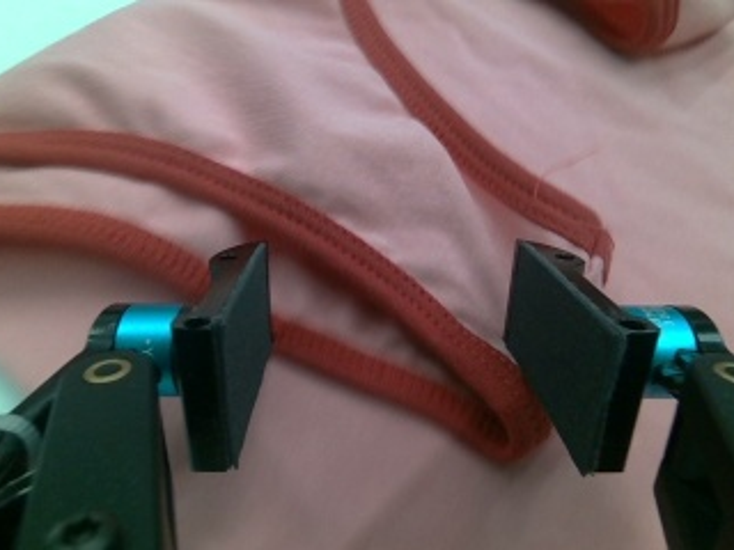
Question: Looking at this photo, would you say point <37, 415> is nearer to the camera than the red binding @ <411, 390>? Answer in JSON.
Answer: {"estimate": true}

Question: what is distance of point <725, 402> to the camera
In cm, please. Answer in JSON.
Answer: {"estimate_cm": 6.2}

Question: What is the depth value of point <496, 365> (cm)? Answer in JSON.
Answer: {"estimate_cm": 9.4}

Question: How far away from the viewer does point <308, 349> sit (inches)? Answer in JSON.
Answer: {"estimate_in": 3.7}

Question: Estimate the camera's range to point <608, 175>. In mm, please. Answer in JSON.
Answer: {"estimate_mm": 143}

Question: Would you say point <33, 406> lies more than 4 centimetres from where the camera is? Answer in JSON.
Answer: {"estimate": true}

